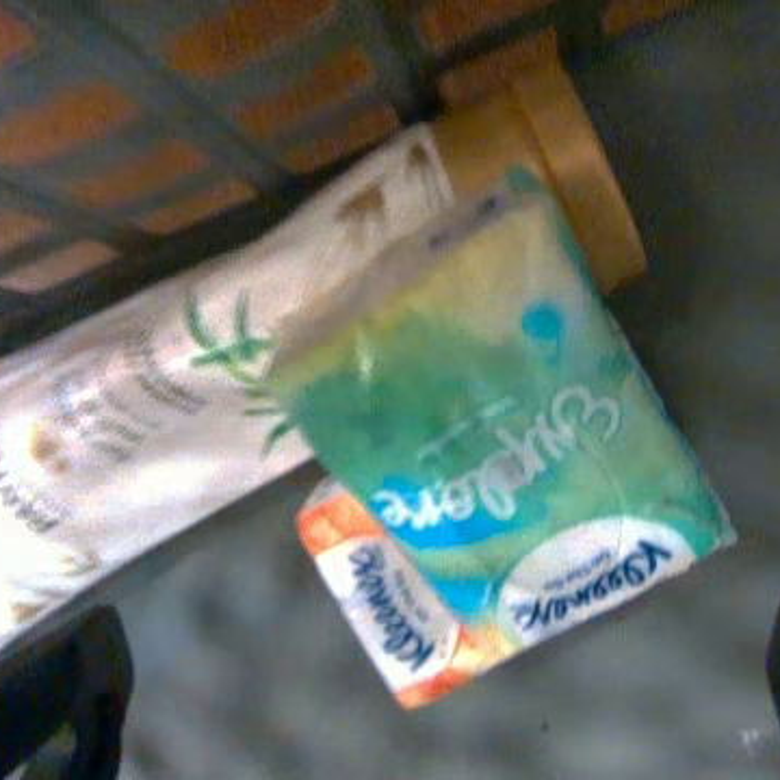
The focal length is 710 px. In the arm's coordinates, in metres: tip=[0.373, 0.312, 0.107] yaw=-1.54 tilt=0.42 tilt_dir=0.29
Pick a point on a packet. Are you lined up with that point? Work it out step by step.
Packet: at (464, 393)
Going straight down, the gripper lands at: (464, 588)
Gap right in the image ≈ 0.001 m
Gap up in the image ≈ 0.033 m
Image right, in the arm's axes = (cos(yaw), sin(yaw)) = (cos(-1.54), sin(-1.54)) = (0.031, -1.000)
Image up, in the arm's axes = (-sin(yaw), cos(yaw)) = (1.000, 0.031)
Move = gap right · image right + gap up · image up = 0.001 · (0.031, -1.000) + 0.033 · (1.000, 0.031) = (0.033, 0.000) m
New position = tip + move = (0.373, 0.312) + (0.033, 0.000) = (0.406, 0.312) m
Length of the move = √(0.033² + 0.000²) = 0.033 m
Lined up (within 0.02 m)? 0.033 ≥ 0.02, so no
